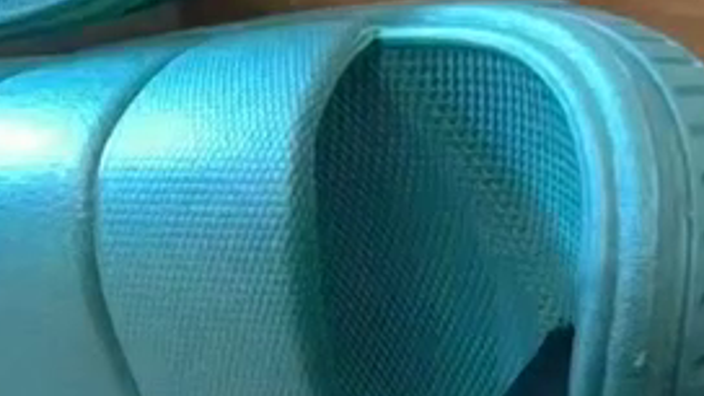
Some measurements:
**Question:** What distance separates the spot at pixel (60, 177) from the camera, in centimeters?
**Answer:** It's roughly 11.5 cm from the lens.

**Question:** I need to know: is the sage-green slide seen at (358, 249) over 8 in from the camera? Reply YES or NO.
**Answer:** NO

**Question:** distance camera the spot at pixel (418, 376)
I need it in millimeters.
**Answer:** Looks like 113 mm.

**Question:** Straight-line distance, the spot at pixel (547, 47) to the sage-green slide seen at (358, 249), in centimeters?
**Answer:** Looks like 3.8 cm.

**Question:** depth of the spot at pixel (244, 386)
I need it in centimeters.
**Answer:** The depth is 11.3 cm.

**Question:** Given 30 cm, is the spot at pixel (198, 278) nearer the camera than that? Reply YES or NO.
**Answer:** YES

